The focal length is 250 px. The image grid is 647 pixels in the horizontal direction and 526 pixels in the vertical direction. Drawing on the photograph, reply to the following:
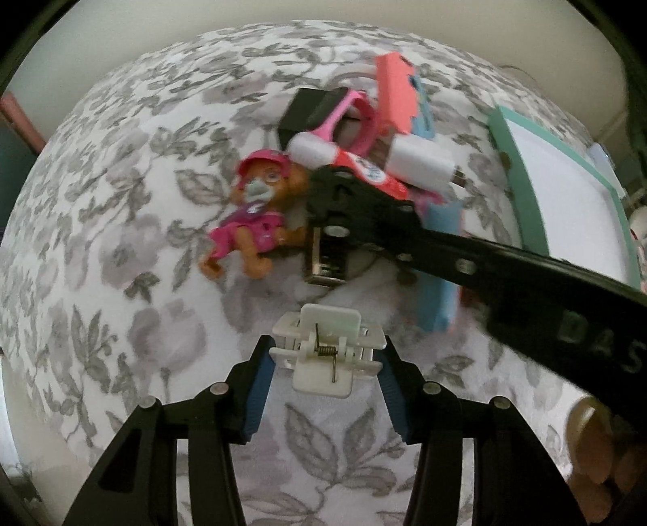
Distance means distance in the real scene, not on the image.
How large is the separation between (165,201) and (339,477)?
0.226 m

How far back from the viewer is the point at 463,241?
8.5cm

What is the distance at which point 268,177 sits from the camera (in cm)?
13.0

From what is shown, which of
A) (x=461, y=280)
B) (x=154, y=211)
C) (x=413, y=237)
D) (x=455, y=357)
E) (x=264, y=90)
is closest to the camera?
(x=461, y=280)

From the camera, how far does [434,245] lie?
0.305ft

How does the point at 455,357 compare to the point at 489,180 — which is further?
the point at 489,180

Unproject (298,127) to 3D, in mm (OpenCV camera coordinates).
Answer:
(-16, -101, 144)

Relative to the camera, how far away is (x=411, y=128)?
5.50 inches

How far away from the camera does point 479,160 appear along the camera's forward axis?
17.3 cm

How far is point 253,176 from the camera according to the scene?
131 mm

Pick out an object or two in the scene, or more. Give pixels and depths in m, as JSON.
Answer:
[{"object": "white plastic clip", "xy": [326, 348], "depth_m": 0.087}, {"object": "flowered cloth", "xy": [121, 283], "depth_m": 0.142}]

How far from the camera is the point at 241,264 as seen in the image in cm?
14.6

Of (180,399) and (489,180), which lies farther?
(489,180)

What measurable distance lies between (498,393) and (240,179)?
218mm

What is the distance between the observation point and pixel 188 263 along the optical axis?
14.6cm

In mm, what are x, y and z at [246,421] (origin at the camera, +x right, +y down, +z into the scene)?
(-23, 44, 64)

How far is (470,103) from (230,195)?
0.869 ft

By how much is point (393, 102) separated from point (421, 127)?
0.124 feet
